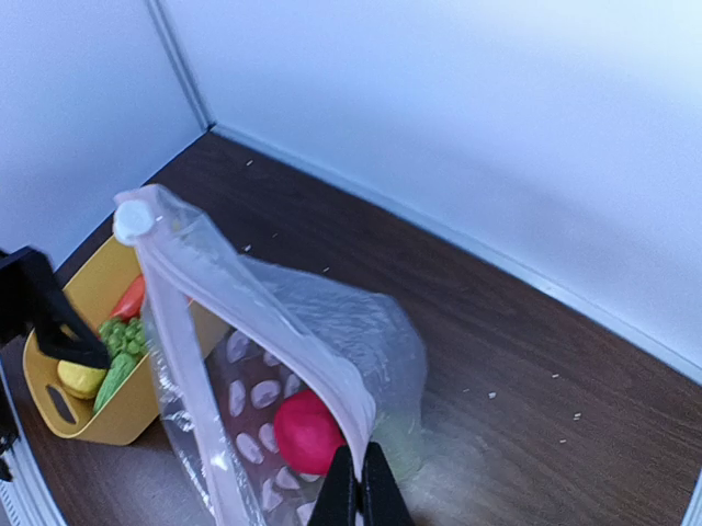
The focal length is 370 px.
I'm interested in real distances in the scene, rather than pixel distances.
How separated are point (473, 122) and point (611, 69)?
7.14 inches

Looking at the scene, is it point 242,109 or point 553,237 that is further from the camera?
point 242,109

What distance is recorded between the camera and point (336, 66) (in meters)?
0.484

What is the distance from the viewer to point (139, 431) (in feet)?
1.281

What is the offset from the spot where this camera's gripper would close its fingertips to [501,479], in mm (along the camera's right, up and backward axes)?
(159, -187, -249)

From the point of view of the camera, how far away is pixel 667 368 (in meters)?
0.367

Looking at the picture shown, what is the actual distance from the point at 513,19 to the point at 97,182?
0.792 metres

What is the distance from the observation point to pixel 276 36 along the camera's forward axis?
0.507 meters

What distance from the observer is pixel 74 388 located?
1.262 ft

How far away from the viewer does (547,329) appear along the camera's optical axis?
0.431 meters

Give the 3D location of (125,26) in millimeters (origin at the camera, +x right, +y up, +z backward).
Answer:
(-453, 460, -532)

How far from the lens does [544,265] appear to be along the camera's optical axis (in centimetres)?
47.9

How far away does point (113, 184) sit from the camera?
683 mm

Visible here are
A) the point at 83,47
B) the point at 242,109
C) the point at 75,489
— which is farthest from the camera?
the point at 242,109

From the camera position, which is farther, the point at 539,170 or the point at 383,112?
the point at 383,112

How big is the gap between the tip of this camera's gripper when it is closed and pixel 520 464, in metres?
0.358

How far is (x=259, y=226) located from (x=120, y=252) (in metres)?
0.228

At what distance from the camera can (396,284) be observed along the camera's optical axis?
499 mm

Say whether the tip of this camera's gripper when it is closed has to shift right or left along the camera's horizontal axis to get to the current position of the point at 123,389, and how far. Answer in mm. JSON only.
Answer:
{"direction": "left", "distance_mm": 249}

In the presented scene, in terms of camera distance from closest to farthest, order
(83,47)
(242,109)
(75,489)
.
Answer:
(75,489) < (83,47) < (242,109)

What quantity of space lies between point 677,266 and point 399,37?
0.423 meters

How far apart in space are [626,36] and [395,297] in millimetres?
401

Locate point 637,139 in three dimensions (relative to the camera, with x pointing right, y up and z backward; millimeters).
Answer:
(270, 116, -273)

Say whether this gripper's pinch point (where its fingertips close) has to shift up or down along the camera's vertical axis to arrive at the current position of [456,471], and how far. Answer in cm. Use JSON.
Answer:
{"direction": "down", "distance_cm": 17.7}

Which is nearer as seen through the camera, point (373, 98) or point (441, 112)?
point (441, 112)

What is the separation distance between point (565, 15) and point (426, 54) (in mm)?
173

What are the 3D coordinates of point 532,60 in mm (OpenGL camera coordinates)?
(172, 196, -300)
